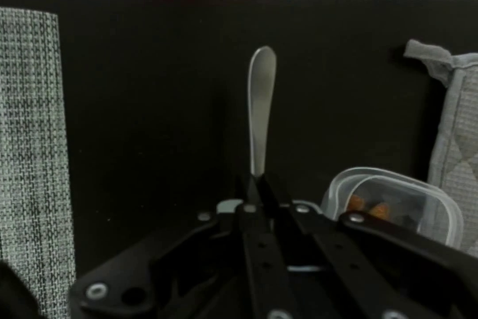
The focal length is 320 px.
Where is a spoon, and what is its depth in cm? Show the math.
Location: (261, 102)
Opposite edges: (247, 110), (270, 112)
Size in the image = √((270 − 247)² + (112 − 110)²) = 23 px
Real size ≈ 1.3 cm
Depth = focal length × real size ÷ size in the image = 320 × 1.3 ÷ 23 = 18.1 cm
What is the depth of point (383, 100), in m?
0.222
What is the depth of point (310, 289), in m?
0.088
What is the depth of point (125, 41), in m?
0.186
